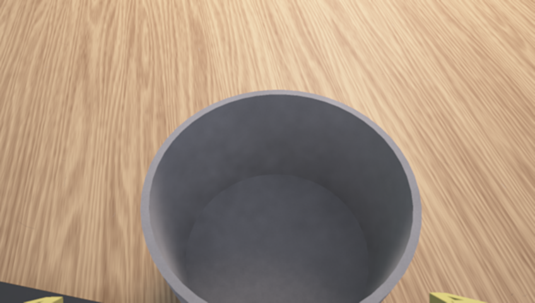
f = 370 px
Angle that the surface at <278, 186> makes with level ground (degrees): 0
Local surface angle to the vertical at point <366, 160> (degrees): 1
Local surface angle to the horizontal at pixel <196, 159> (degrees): 89
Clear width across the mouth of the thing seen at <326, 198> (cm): 14
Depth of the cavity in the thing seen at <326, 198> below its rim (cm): 9
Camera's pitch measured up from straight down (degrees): 37
